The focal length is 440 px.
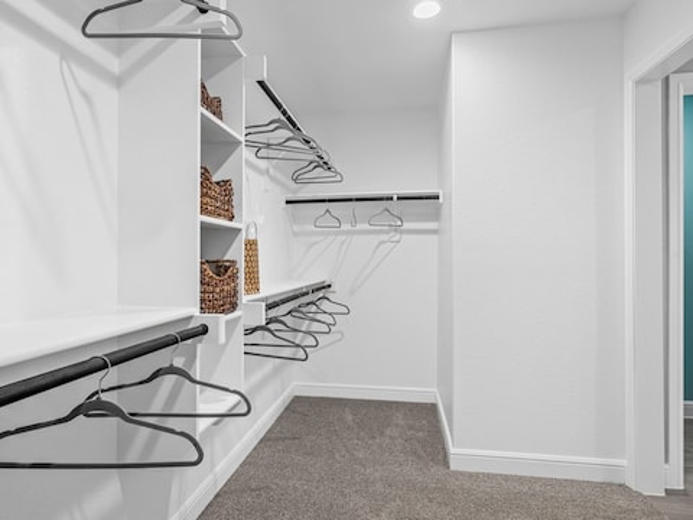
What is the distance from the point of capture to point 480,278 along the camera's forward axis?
2.52m

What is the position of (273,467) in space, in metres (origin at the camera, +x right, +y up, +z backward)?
(-0.42, -1.18, -2.47)

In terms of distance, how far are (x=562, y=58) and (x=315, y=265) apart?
91.4 inches

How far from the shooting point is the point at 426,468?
2.50 meters

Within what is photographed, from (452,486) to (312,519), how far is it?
2.58 ft

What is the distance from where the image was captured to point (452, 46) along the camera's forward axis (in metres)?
2.51

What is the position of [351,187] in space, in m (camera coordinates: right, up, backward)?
(0.04, 0.64, -3.84)

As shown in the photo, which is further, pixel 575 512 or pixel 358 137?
pixel 358 137

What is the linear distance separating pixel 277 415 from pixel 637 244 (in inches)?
101

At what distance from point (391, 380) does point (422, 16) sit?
2724mm

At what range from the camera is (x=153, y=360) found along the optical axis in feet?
4.60

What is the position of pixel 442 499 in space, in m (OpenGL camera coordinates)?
(0.48, -1.19, -2.19)

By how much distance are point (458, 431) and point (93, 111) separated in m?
2.35

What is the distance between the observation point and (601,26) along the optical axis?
2402 mm

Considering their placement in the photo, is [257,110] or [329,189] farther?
[329,189]

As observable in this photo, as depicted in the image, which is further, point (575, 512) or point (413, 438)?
point (413, 438)

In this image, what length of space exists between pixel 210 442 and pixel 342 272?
196 centimetres

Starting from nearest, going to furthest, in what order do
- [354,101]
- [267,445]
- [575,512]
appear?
[575,512]
[267,445]
[354,101]

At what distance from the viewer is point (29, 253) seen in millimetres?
1084

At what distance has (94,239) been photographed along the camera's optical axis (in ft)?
4.28

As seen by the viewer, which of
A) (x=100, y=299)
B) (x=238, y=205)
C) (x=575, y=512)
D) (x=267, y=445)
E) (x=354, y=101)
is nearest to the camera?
(x=100, y=299)

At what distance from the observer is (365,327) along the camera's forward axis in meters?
3.79

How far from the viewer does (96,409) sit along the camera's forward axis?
0.88 metres
